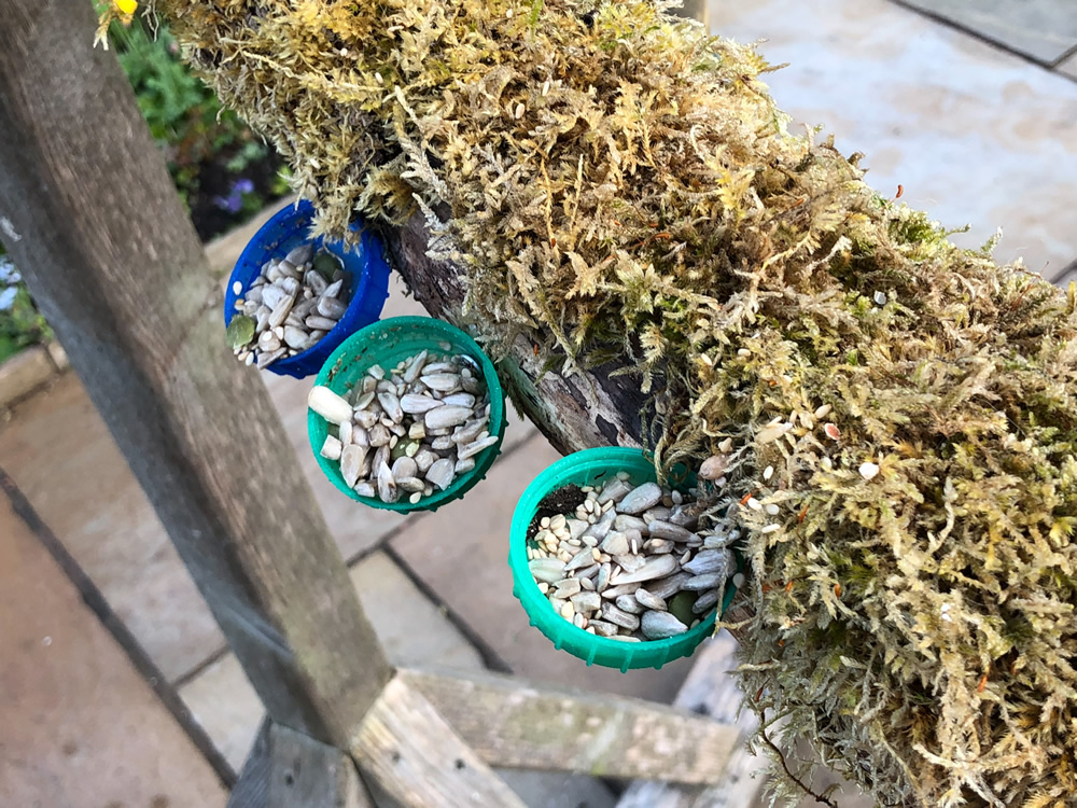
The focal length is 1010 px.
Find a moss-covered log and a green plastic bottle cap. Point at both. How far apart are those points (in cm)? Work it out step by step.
Moss-covered log: at (526, 362), depth ≈ 19.9 cm
Green plastic bottle cap: at (539, 602), depth ≈ 17.8 cm
Gap across the image ≈ 4.3 cm
Depth gap = 19.9 - 17.8 = 2.1 cm
Distance = √(gap across the image² + depth gap²) = √(4.3² + 2.1²) = 4.8 cm
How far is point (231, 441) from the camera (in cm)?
19.4
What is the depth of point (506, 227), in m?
0.185
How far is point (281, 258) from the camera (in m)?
0.242
